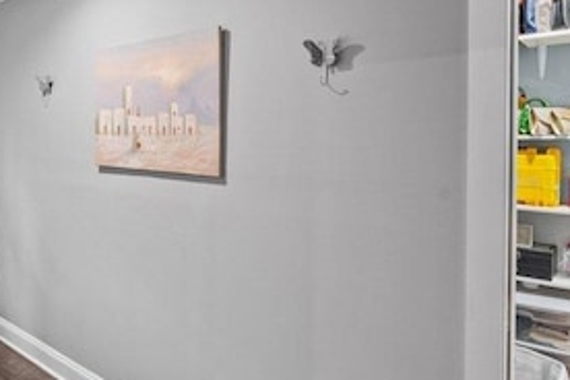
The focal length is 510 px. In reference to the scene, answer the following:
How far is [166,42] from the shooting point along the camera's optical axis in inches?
89.4

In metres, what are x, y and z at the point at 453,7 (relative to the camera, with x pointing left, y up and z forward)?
(-0.49, 0.54, 1.46)

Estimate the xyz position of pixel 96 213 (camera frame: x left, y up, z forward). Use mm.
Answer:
(1039, -114, 2794)

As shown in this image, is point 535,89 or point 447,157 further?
point 535,89

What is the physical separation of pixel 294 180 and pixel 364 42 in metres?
0.56

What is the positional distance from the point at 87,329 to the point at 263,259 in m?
1.43

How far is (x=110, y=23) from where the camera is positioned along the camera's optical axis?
8.54ft

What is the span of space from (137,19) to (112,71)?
30 centimetres

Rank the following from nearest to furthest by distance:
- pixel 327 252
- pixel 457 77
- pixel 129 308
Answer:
pixel 457 77, pixel 327 252, pixel 129 308

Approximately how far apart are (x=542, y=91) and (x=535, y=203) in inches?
26.1

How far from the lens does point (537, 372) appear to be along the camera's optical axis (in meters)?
2.37

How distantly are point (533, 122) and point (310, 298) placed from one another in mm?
1876

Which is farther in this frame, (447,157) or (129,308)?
(129,308)

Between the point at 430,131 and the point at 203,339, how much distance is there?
4.44 ft

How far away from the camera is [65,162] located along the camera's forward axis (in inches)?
117

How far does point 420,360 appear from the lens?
5.36ft

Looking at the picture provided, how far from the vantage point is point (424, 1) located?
1.51 meters

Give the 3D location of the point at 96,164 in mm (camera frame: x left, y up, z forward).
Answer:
(1032, 155, 2750)

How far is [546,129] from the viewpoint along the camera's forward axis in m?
2.93

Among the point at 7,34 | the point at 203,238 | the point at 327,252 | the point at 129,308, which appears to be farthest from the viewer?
the point at 7,34

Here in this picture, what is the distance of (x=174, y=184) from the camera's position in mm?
2352

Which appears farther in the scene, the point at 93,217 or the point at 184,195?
the point at 93,217

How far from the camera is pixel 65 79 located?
2.93 metres
